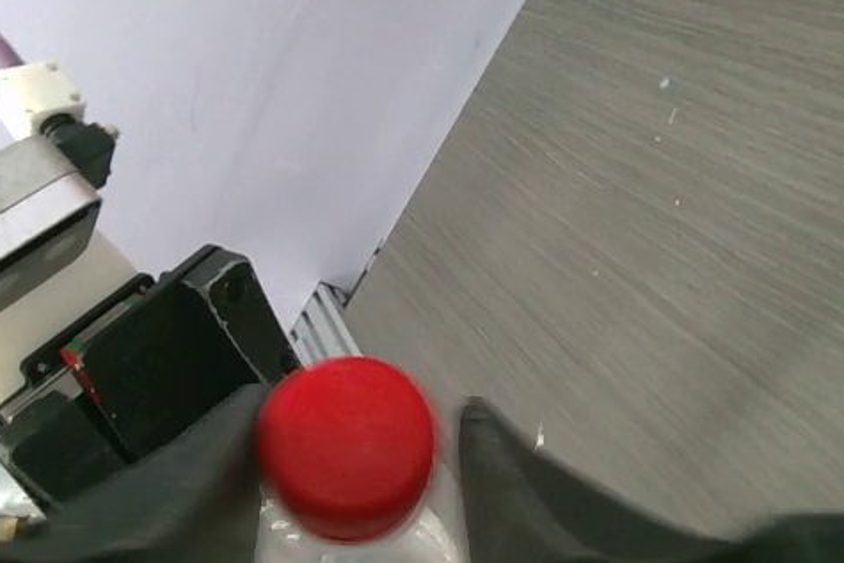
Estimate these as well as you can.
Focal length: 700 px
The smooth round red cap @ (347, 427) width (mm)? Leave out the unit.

32

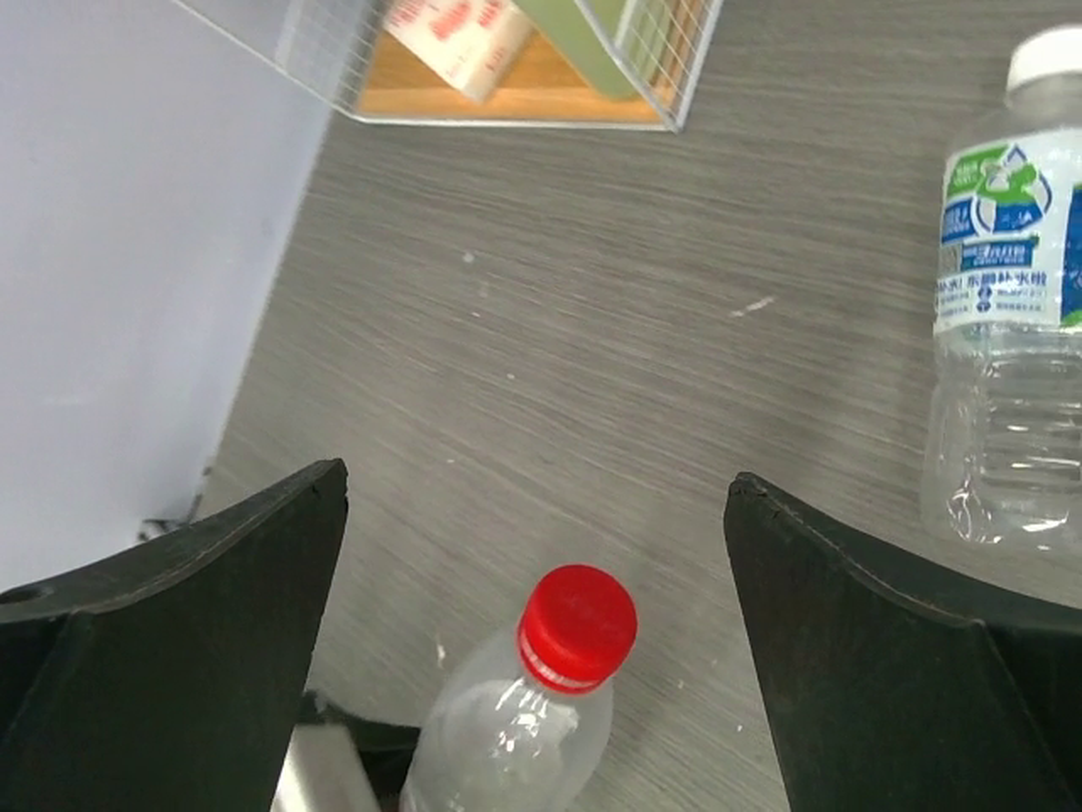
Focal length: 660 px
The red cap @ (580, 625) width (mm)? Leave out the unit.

30

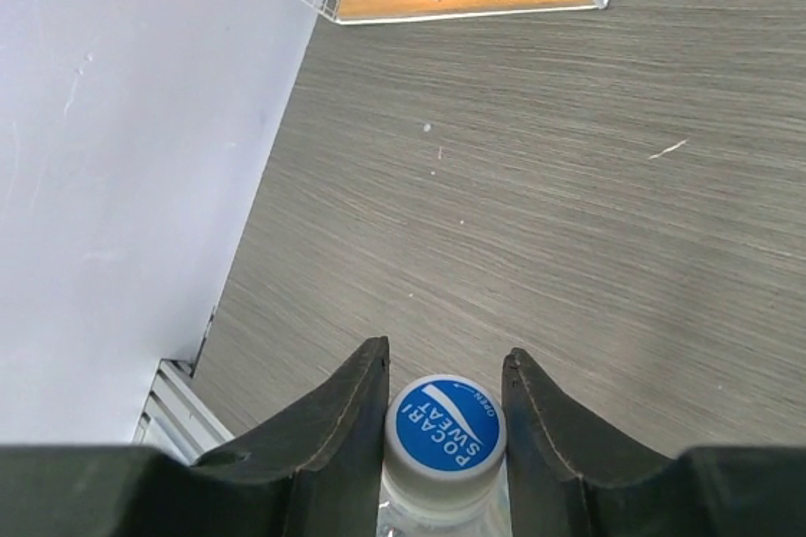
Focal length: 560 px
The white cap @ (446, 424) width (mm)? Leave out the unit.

26

